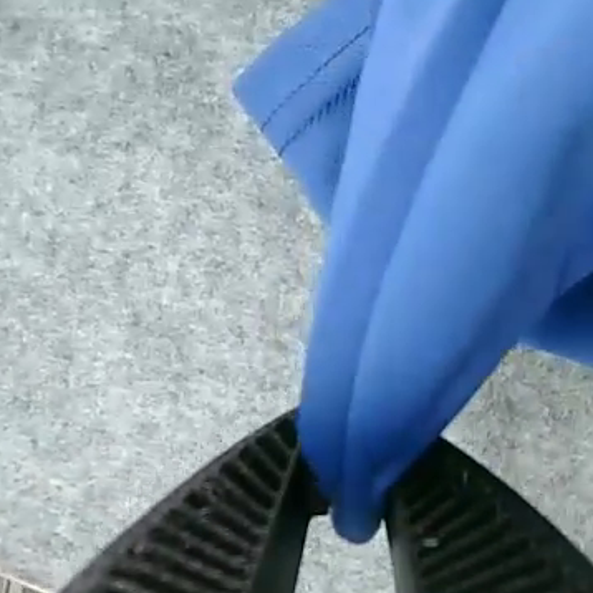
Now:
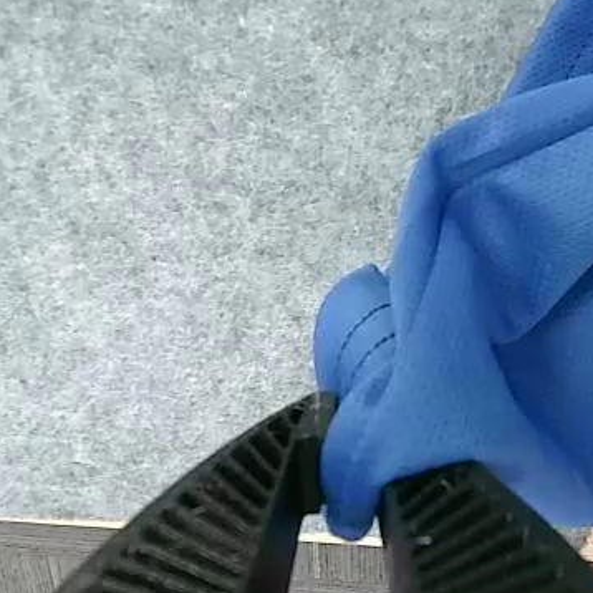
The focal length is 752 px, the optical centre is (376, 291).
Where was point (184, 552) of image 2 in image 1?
on the gripper
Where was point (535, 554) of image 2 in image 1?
on the gripper
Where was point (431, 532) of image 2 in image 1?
on the gripper
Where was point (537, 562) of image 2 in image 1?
on the gripper
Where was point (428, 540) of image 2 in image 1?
on the gripper
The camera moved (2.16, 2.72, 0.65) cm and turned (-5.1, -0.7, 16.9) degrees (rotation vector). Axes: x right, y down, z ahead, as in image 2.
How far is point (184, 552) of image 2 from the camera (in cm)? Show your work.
Match in image 1: it moves with the camera, so can't triangulate
Estimated depth ≈ 9.2 cm
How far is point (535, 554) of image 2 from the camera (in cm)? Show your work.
Match in image 1: it moves with the camera, so can't triangulate
Estimated depth ≈ 9.3 cm
